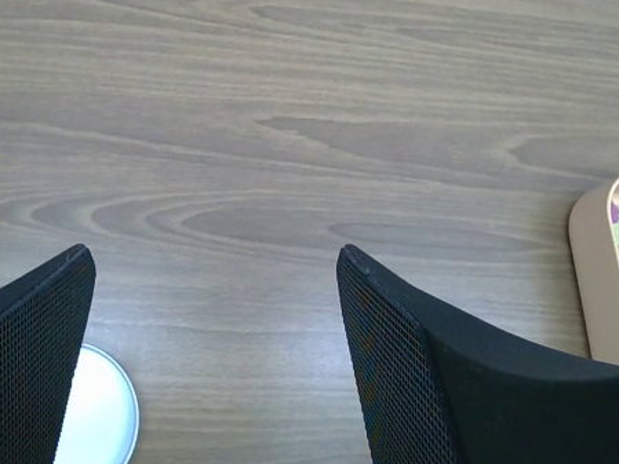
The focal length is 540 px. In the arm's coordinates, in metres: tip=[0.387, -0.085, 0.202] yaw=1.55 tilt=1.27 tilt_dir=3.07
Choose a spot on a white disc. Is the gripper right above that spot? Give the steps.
White disc: at (101, 424)
Where the gripper would land: (176, 339)
Error right in the picture ~ -0.039 m
Error up in the picture ~ -0.047 m
Picture right, in the arm's axes = (cos(yaw), sin(yaw)) = (cos(1.55), sin(1.55)) = (0.021, 1.000)
Picture up, in the arm's axes = (-sin(yaw), cos(yaw)) = (-1.000, 0.021)
Move = error right * picture right + error up * picture up = -0.039 * (0.021, 1.000) + (-0.047) * (-1.000, 0.021) = (0.046, -0.040) m
New position = tip + move = (0.387, -0.085) + (0.046, -0.040) = (0.433, -0.125) m
Distance to move = sqrt(0.046**2 + (-0.040)**2) = 0.061 m
Lined up (within 0.02 m)? 0.061 >= 0.02, so no
